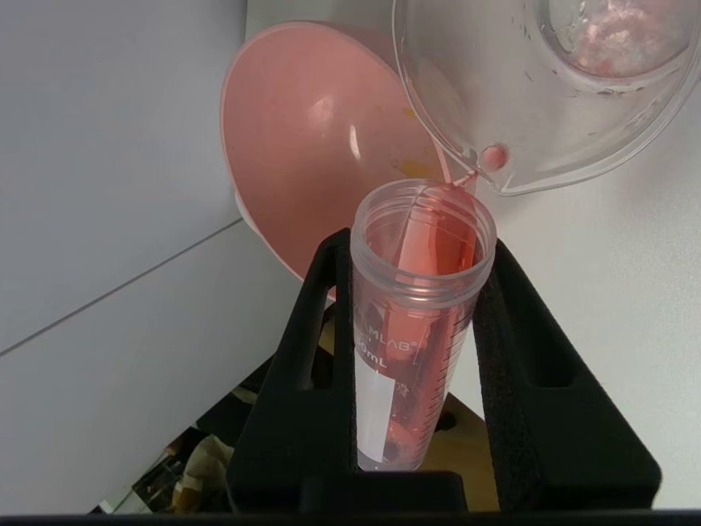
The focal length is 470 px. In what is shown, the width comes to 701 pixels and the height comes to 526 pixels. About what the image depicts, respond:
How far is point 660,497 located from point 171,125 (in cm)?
41.4

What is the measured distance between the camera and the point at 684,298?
22.9 centimetres

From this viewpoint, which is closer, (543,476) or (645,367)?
(543,476)

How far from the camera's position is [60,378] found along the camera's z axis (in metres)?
0.405

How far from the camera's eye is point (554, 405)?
0.072 meters

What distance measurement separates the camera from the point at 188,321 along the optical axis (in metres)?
0.518

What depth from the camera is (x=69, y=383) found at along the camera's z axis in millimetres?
419

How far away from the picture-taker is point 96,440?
0.521m

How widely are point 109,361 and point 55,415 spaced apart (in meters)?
0.061

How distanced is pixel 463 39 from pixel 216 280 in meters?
0.404

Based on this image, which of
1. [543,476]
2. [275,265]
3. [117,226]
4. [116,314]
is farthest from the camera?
[275,265]

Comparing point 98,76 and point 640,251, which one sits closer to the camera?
point 640,251

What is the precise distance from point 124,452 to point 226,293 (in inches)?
9.78

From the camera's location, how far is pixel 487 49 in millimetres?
181

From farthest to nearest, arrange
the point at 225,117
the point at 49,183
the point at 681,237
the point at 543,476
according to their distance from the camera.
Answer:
the point at 49,183, the point at 225,117, the point at 681,237, the point at 543,476

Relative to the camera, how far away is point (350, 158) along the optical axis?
303mm

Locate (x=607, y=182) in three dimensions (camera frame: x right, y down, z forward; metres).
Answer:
(0.128, -0.040, 0.226)

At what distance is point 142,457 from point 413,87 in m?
0.672

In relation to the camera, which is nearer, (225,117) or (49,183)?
(225,117)

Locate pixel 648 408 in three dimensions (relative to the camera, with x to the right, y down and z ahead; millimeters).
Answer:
(180, 87, 274)

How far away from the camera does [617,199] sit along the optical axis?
0.227 metres

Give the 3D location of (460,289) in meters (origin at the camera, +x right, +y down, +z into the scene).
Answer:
(0.024, 0.006, 0.102)

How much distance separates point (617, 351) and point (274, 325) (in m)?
0.527
